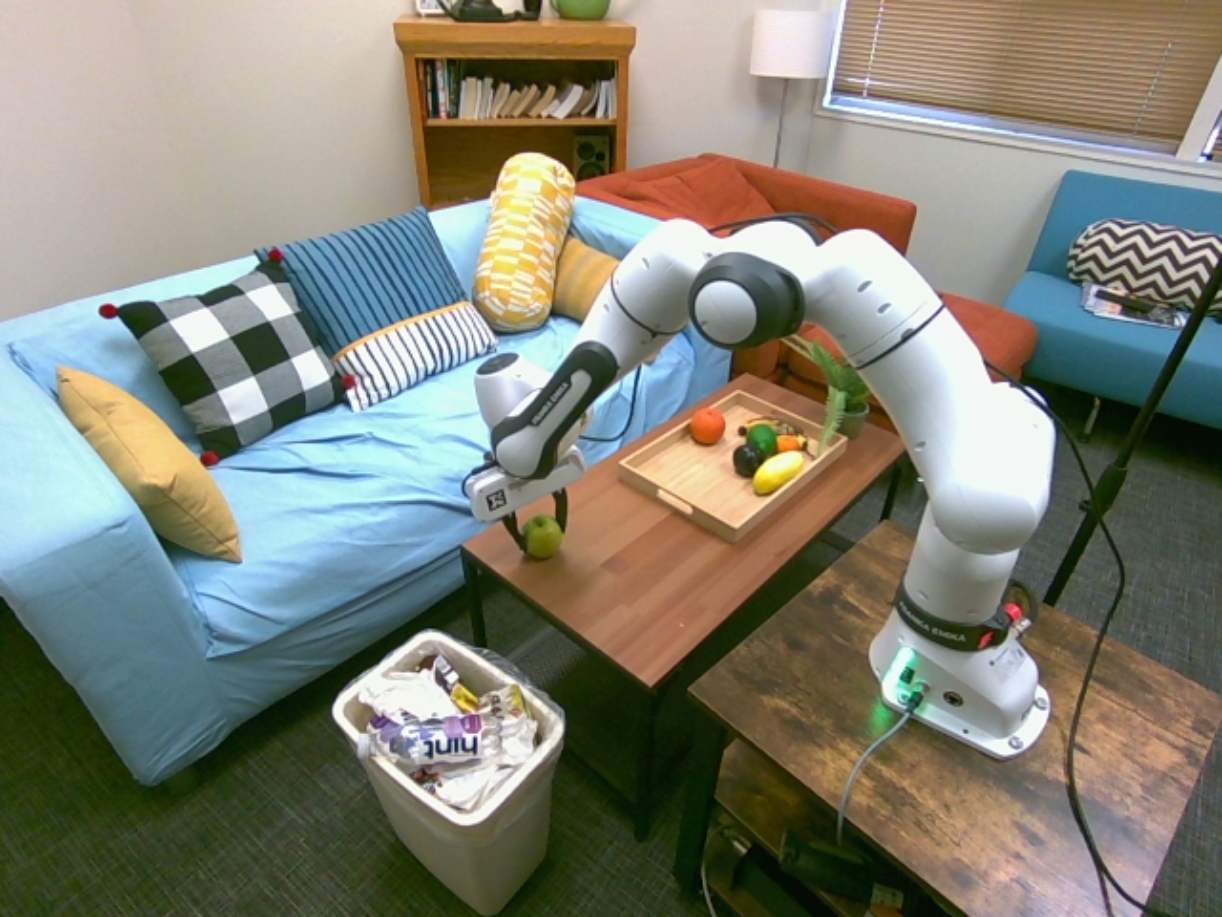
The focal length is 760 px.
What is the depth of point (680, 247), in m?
0.86
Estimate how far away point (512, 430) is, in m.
1.03
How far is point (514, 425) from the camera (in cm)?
102.5
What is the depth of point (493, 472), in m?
1.20
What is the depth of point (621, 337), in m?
0.93
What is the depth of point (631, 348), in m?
0.94
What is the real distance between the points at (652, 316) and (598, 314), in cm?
7.5
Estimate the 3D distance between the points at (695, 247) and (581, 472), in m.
0.51
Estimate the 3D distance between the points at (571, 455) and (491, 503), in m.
0.15
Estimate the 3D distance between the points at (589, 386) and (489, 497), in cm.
33.4
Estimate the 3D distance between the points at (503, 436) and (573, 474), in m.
0.25
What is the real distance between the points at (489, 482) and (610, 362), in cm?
35.5
